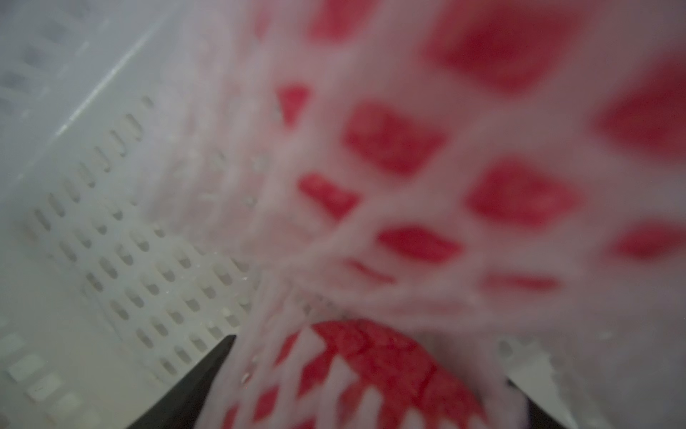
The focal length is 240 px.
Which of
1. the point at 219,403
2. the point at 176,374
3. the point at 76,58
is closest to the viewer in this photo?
the point at 219,403

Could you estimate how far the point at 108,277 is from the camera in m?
0.107

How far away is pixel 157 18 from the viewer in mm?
86

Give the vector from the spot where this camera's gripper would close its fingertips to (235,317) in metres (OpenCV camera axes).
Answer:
(-0.046, -0.006, 0.011)

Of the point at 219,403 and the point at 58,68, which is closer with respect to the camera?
the point at 219,403

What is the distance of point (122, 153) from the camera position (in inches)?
3.80

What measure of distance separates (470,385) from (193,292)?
4.32 inches

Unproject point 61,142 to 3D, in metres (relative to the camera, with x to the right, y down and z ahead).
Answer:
(-0.112, -0.025, 0.097)

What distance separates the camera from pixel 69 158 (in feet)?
0.321

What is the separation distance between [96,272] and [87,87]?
7.2 centimetres

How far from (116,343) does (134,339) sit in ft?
0.034

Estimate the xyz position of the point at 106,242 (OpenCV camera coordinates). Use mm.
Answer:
(-100, 13, 103)

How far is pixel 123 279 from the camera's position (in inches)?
4.17

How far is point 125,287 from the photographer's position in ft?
0.350

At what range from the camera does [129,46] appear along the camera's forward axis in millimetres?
88

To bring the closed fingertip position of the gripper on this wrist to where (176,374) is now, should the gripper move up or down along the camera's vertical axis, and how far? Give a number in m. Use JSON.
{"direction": "down", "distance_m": 0.023}

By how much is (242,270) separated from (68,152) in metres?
0.083

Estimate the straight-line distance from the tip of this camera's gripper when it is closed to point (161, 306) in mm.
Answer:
81

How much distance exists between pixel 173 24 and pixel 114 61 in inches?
1.06

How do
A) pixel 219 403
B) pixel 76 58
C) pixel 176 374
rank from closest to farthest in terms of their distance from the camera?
1. pixel 219 403
2. pixel 76 58
3. pixel 176 374

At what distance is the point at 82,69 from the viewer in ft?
0.297

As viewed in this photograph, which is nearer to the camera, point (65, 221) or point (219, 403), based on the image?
point (219, 403)

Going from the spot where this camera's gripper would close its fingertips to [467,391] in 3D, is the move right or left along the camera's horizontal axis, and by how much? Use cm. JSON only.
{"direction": "right", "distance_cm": 3.1}

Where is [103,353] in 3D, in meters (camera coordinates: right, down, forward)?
(-0.113, 0.065, 0.115)

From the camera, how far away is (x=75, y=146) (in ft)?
0.318

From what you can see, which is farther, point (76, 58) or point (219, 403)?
point (76, 58)
